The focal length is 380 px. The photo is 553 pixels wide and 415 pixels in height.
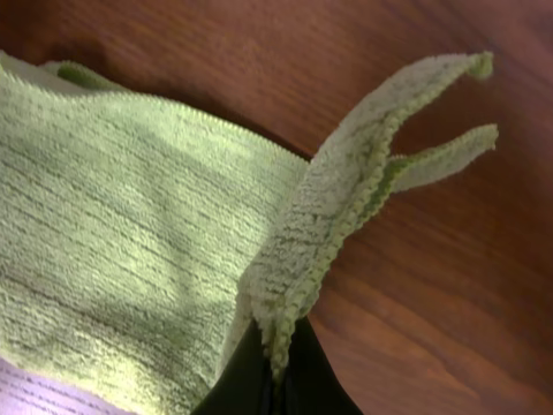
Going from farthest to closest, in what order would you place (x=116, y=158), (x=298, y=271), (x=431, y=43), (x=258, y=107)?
(x=431, y=43) > (x=258, y=107) > (x=116, y=158) > (x=298, y=271)

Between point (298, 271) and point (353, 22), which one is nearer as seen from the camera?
point (298, 271)

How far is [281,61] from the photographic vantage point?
0.218 metres

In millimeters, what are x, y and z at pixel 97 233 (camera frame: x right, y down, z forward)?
(-85, 12, 177)

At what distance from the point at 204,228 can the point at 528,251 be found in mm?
209

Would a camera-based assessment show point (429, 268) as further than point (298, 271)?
Yes

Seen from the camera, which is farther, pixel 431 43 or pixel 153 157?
pixel 431 43

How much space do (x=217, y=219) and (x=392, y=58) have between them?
14.9 cm

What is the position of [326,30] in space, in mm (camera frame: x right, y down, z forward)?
(30, -107, 225)

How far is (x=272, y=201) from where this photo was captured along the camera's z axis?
197 millimetres

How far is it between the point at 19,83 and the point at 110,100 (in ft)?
0.135

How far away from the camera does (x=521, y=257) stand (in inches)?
9.52

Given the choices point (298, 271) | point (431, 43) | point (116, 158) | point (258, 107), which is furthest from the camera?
point (431, 43)

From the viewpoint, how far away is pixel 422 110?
234 millimetres

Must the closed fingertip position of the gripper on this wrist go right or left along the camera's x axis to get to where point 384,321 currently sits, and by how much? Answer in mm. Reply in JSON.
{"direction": "right", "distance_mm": 64}

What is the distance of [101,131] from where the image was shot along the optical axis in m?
0.180

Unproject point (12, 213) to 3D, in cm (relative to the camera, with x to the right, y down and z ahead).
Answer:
(-12.3, 0.3, 17.2)

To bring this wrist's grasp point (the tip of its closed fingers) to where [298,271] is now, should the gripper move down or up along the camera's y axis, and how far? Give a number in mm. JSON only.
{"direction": "up", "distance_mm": 20}

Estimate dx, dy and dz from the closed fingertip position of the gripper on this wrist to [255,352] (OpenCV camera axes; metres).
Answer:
(-0.004, -0.007, -0.023)

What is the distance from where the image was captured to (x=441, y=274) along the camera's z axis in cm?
23.0

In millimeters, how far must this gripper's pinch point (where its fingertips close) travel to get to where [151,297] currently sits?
103

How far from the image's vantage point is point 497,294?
0.777 feet

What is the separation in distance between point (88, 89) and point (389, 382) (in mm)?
230

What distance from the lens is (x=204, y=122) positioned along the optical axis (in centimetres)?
18.7

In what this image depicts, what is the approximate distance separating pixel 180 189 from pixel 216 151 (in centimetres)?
2.6

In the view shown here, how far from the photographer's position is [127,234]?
0.179 m

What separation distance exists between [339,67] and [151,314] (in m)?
0.173
